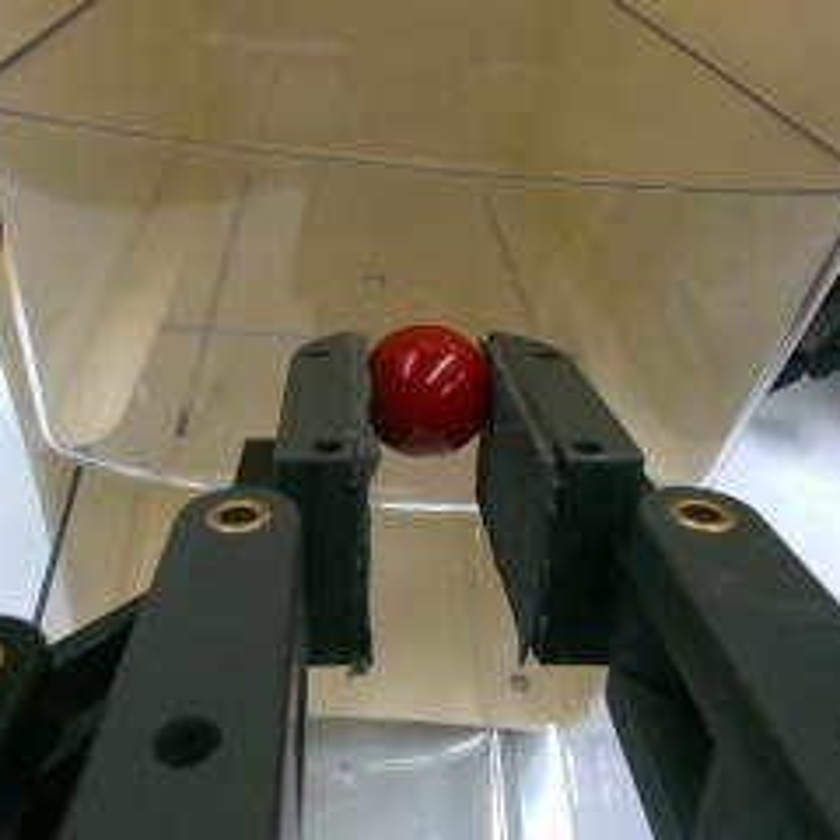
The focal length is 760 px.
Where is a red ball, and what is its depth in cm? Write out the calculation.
Location: (428, 390)
Edge pixels: (425, 326), (433, 451)
Apparent span = √((433 - 425)² + (451 - 326)²) = 125 px
Actual span ≈ 1.8 cm
Depth = focal length × actual span / apparent span = 760 × 1.8 / 125 = 10.9 cm
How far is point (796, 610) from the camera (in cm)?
6.2
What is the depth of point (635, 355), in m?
0.168
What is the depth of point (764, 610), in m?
0.062
